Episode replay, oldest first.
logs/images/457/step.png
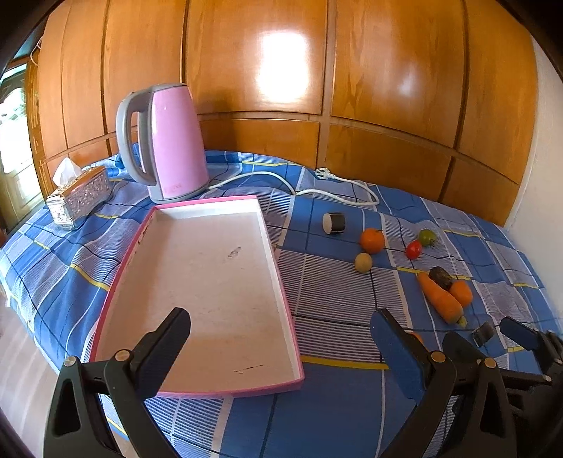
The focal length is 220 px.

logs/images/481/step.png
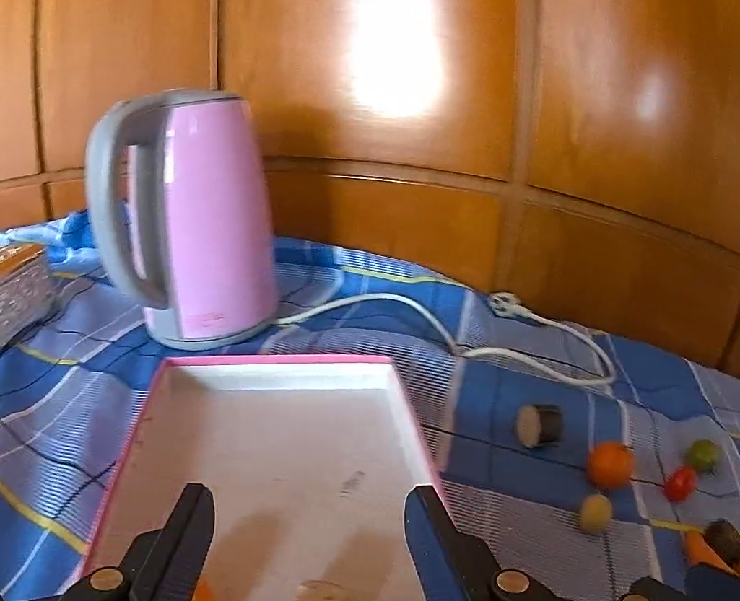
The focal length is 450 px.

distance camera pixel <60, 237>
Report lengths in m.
0.61 m.
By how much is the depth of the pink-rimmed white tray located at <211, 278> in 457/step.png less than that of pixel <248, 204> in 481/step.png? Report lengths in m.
0.14 m.
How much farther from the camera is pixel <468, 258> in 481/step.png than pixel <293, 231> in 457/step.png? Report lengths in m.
0.22 m.
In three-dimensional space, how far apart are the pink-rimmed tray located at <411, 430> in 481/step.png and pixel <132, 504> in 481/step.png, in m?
0.18 m.
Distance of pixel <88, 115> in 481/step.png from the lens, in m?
0.56 m.
